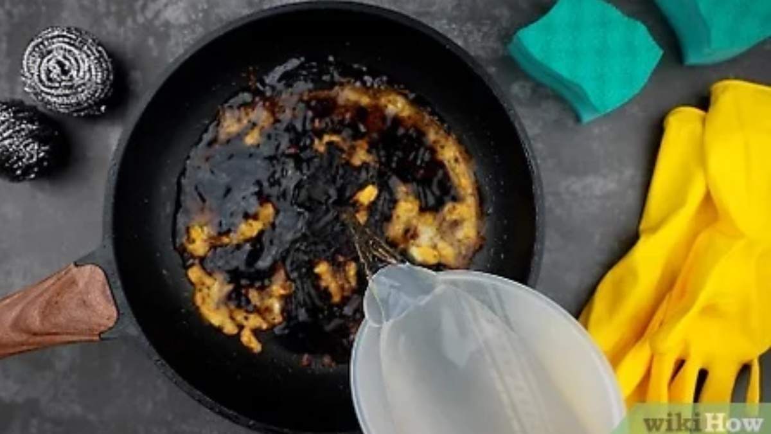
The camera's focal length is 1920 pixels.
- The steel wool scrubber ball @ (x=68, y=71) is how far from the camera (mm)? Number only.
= 1158
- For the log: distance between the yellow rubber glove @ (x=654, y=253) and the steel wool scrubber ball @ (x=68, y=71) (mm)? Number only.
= 378
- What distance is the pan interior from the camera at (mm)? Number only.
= 1214
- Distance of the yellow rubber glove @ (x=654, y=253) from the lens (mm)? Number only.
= 1199
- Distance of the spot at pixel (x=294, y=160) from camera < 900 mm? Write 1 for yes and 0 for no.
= 0
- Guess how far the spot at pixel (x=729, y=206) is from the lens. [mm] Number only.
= 1189
